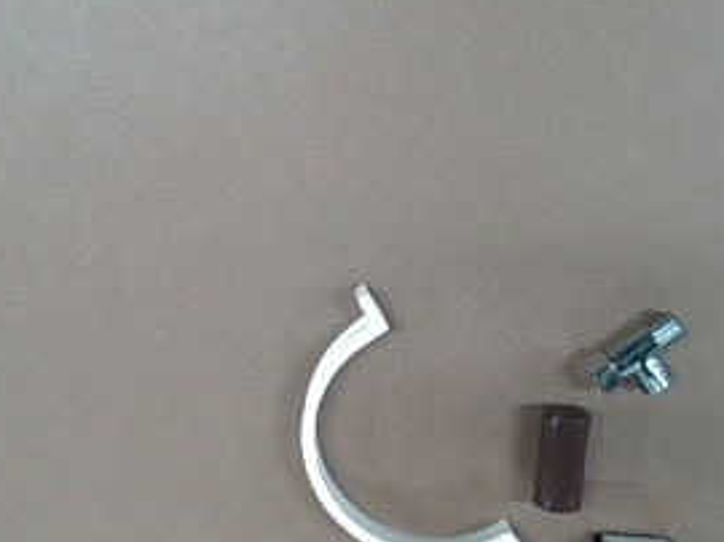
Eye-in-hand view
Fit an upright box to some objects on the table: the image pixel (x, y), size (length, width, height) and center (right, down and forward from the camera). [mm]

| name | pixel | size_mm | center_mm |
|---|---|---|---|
| dark brown cylinder | [564, 430] | [63, 28, 26] | [120, 112, 638] |

